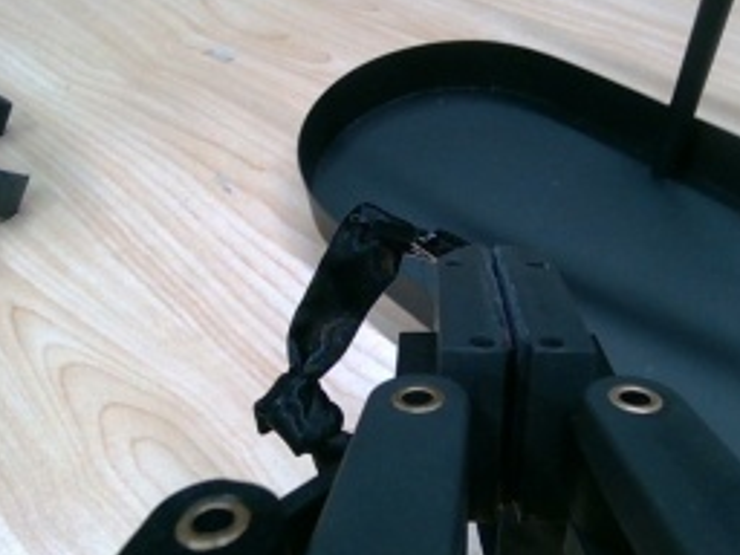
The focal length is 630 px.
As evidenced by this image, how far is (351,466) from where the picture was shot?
0.203ft

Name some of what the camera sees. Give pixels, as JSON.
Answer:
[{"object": "black strap", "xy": [333, 322]}]

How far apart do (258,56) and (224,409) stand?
0.248 m

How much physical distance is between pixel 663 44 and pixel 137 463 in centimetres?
36.4

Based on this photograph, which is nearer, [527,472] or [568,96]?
[527,472]

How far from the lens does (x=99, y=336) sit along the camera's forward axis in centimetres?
27.6

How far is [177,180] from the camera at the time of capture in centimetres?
33.6

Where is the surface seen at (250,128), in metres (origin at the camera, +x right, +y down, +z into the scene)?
(-0.065, -0.083, 0.358)

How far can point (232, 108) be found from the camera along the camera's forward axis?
1.219ft

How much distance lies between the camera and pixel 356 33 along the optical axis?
412 mm

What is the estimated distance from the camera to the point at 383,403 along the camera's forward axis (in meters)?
0.071

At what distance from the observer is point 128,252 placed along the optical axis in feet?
1.007

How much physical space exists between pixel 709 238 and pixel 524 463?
23.2 centimetres

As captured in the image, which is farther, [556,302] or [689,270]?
[689,270]

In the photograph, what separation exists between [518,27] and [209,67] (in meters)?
0.197

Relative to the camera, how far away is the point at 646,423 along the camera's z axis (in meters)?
0.064

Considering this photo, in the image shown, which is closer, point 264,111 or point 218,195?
point 218,195

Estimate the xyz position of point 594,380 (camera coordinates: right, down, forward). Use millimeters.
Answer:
(28, 13, 76)
